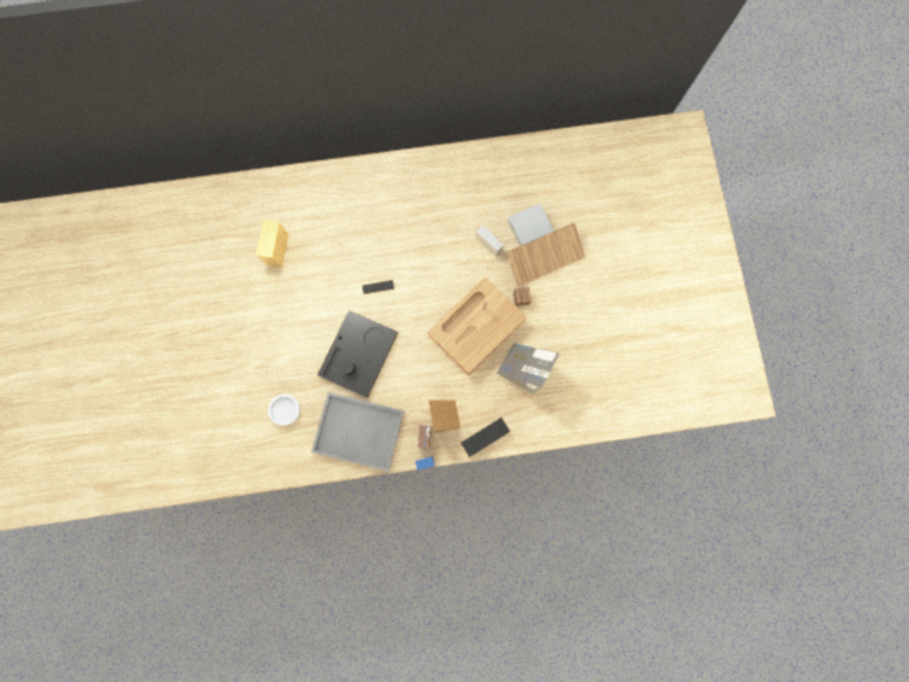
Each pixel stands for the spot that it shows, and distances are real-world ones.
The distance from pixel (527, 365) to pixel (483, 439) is 17 cm.
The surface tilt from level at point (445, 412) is 68°.
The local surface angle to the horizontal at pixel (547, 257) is 33°.
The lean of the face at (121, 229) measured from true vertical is 90°.
